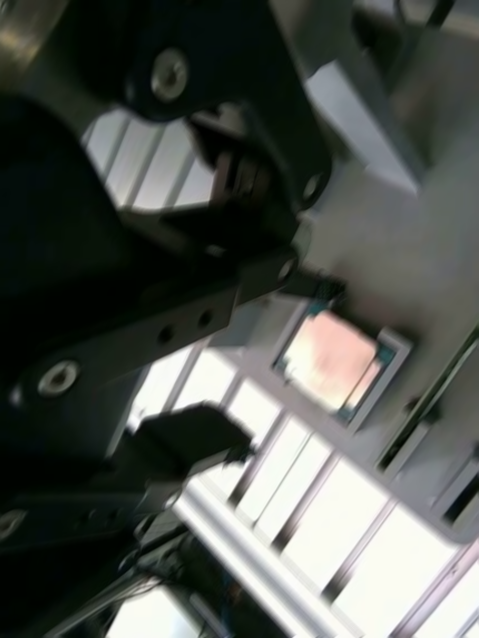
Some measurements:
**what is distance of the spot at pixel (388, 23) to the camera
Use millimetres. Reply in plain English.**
I'd say 216 mm.

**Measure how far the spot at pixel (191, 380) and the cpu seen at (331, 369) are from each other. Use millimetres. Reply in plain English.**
Around 117 mm.

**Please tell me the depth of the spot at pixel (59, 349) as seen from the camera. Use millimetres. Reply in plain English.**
61 mm from the camera.

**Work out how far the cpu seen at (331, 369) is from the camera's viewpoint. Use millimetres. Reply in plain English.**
Roughly 234 mm from the viewpoint.

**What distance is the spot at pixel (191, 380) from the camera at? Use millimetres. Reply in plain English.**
Maybe 314 mm.

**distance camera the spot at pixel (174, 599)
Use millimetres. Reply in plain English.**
Roughly 1219 mm from the viewpoint.

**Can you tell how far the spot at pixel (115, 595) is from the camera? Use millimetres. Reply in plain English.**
The spot at pixel (115, 595) sits about 1060 mm away.

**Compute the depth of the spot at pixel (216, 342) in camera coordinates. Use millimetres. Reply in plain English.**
254 mm from the camera.

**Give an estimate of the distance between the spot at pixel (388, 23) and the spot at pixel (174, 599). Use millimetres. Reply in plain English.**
Estimated: 1396 mm.

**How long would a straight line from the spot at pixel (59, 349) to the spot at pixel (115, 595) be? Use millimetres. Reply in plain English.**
I get 1236 mm.

